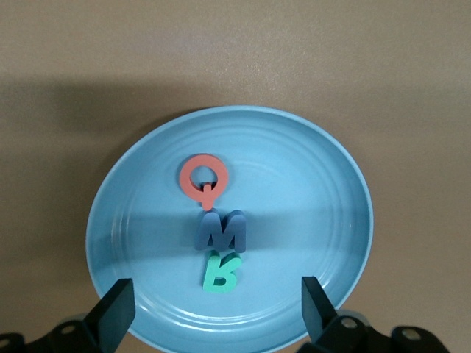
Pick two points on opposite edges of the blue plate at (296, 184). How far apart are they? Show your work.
Physical span ≈ 19.2 cm
Edge pixels: (87, 229), (372, 229)
Span in the image = 372 - 87 = 285 px
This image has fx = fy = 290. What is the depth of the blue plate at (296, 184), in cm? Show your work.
Distance from the camera = focal length × physical span / span in the image = 290 × 19.2 / 285 = 19.5 cm
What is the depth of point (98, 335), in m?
0.111
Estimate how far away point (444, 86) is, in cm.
20.6
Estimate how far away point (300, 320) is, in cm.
23.1
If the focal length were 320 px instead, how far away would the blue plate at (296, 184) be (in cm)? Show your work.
Distance from the camera = focal length × physical span / span in the image = 320 × 19.2 / 285 = 21.6 cm
